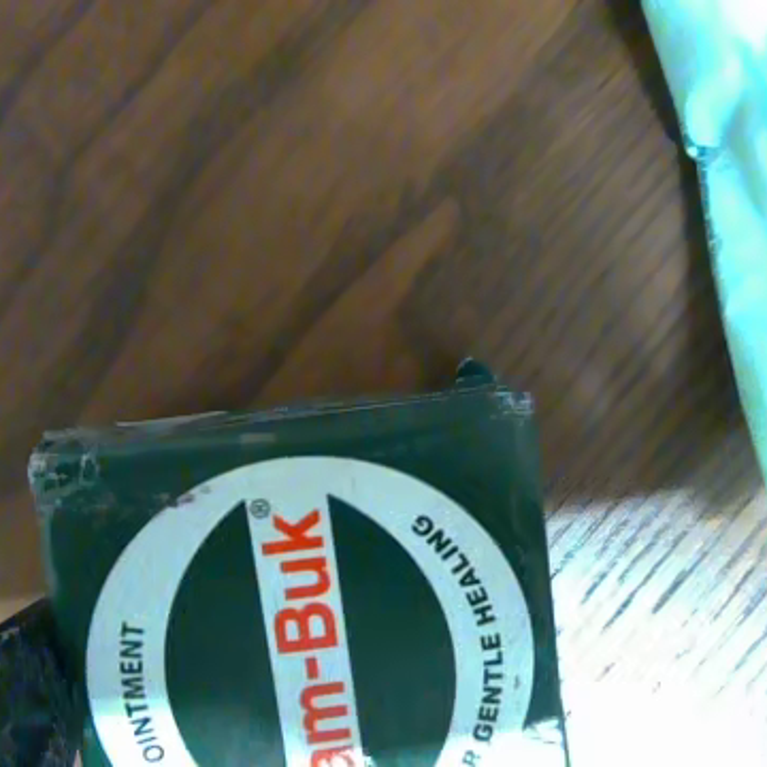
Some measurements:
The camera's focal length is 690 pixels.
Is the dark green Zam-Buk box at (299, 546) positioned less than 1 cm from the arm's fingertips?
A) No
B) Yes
A
